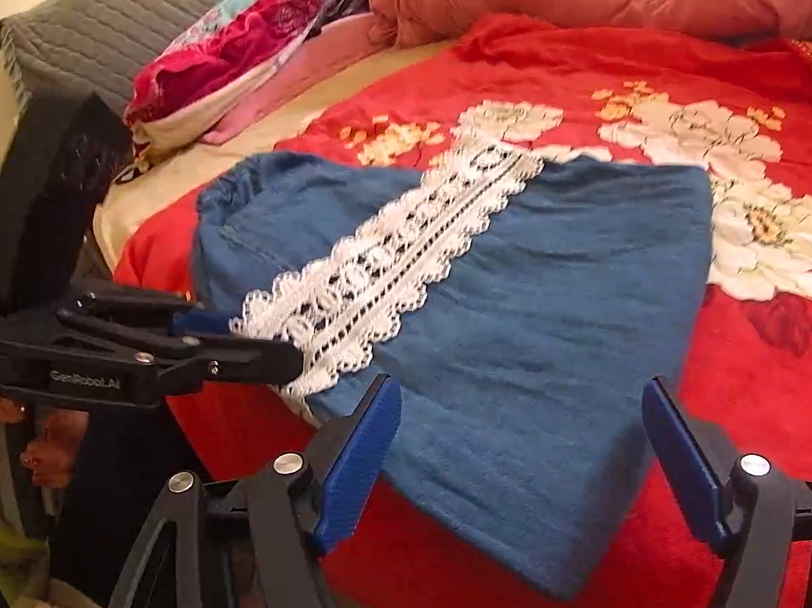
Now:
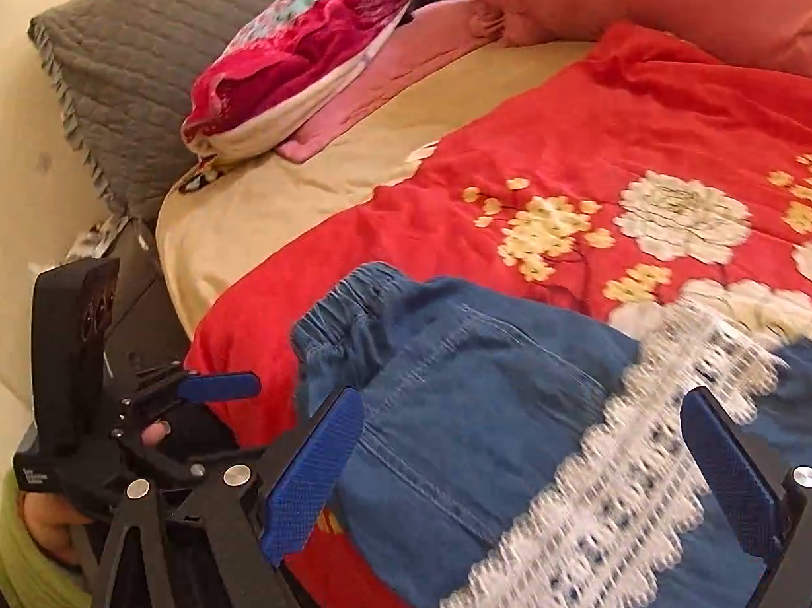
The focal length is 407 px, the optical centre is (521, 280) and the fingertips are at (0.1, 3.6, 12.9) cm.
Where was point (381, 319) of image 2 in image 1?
[259, 175]
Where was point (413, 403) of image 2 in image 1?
[272, 212]
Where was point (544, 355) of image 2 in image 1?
[367, 186]
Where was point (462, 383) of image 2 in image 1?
[307, 200]
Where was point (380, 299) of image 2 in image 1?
[260, 163]
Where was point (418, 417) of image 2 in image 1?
[272, 219]
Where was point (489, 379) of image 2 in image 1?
[326, 198]
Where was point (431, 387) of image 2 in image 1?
[286, 203]
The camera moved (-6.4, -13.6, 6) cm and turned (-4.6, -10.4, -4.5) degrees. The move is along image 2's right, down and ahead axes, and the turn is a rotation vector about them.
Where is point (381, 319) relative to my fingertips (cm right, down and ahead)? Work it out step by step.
In image 1: (259, 175)
Lens distortion: too large to triangulate
Estimated depth ≈ 21.4 cm
Right of the camera ≈ -7.7 cm
Down from the camera ≈ 2.1 cm
From the fingertips = (right, down, depth) − fingertips = (-7.7, 2.1, 21.4) − (0.1, 3.6, 12.9) = (-7.8, -1.5, 8.5) cm
Would the fingertips close on that exact spot? no
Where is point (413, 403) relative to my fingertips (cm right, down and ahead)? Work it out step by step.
In image 1: (272, 212)
Lens distortion: too large to triangulate
Estimated depth ≈ 18.9 cm
Right of the camera ≈ -5.3 cm
Down from the camera ≈ 6.1 cm
From the fingertips = (right, down, depth) − fingertips = (-5.3, 6.1, 18.9) − (0.1, 3.6, 12.9) = (-5.4, 2.5, 6.0) cm
Would the fingertips close on that exact spot? no
